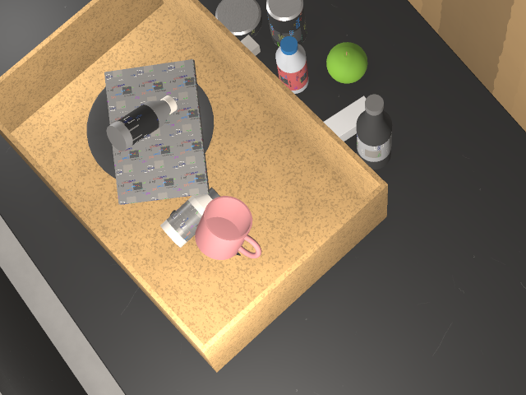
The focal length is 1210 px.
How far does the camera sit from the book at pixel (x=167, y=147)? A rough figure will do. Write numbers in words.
Two hundred nine centimetres
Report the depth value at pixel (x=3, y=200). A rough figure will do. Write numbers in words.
Two hundred eighteen centimetres
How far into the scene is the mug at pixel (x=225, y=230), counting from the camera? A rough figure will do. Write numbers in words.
Two hundred seven centimetres
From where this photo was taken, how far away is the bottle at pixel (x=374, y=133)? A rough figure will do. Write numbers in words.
One hundred ninety-nine centimetres
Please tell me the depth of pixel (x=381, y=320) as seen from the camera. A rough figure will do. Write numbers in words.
Two hundred five centimetres
